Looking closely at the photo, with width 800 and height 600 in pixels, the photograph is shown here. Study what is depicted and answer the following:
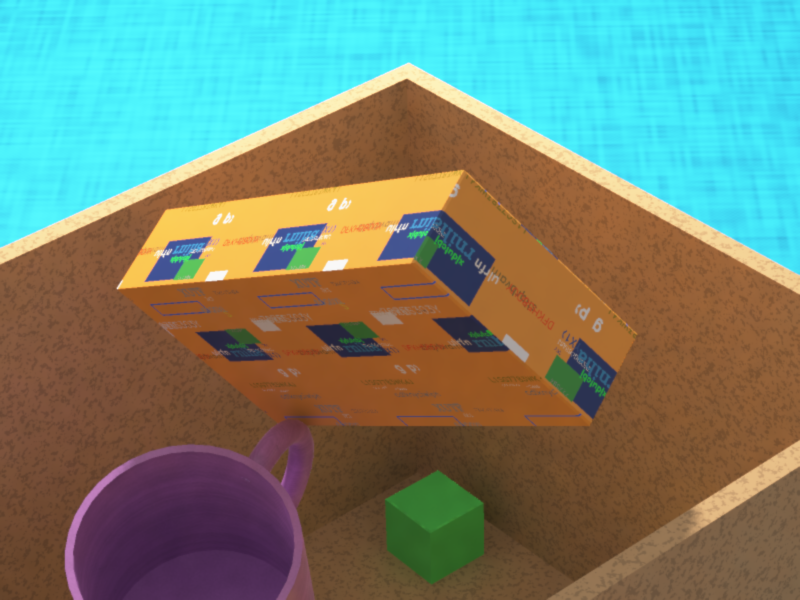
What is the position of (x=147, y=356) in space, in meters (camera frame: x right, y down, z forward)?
(-0.105, 0.023, 1.030)

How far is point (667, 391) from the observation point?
1.01m

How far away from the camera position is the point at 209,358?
0.95 metres

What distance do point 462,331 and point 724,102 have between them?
2.265 feet

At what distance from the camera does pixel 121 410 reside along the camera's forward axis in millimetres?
1033

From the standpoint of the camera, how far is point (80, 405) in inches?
39.98

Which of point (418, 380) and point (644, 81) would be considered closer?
point (418, 380)

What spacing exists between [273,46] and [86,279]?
57.5cm

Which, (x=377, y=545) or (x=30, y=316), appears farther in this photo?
(x=377, y=545)

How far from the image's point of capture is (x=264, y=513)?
3.114ft

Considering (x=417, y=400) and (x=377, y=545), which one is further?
(x=377, y=545)

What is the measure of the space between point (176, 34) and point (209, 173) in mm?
564

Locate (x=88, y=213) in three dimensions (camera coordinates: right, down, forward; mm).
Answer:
(-123, -34, 982)

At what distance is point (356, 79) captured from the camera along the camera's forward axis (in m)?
1.50

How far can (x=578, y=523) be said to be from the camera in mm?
1098

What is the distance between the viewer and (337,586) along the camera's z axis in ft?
3.68

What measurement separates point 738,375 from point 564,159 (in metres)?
0.11

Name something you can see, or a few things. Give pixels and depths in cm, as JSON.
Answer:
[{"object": "block", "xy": [434, 526], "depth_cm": 110.5}]
